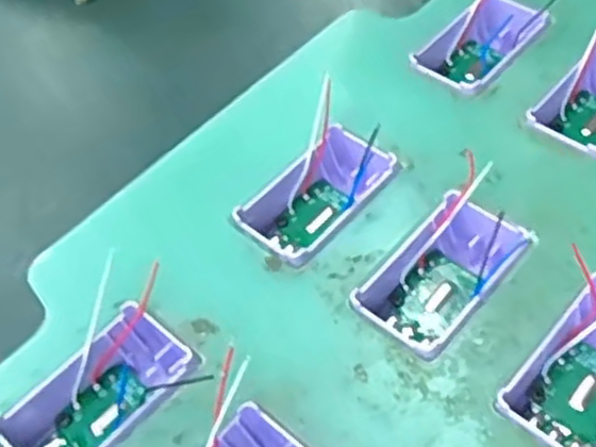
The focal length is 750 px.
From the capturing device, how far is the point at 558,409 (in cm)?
12.4

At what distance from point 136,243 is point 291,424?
2.00 inches

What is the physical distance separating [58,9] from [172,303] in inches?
7.62

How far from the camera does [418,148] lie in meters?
0.16

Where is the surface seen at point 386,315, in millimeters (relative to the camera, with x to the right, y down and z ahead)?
(17, 18, 143)

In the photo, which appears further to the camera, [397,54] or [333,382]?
[397,54]

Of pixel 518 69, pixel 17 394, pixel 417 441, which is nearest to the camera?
pixel 417 441

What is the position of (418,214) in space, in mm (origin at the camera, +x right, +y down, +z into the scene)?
(24, -2, 145)

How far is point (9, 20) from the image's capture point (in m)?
0.29

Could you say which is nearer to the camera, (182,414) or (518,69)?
(182,414)

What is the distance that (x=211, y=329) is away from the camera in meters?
0.14

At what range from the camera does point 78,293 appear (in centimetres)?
15.1

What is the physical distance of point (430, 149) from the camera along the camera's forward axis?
0.15 m

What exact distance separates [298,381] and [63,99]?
0.632 feet

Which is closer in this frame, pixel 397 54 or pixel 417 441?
pixel 417 441

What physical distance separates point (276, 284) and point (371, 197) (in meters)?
0.03

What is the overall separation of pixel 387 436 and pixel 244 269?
44mm

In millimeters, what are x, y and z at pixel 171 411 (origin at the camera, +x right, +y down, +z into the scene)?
(-21, 32, 131)

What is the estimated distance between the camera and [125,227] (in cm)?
15.8

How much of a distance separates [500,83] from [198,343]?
0.277 ft

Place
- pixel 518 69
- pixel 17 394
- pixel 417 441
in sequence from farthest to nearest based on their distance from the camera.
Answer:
pixel 518 69
pixel 17 394
pixel 417 441

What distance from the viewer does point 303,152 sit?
0.526ft

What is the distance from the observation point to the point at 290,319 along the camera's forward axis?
13.7 cm
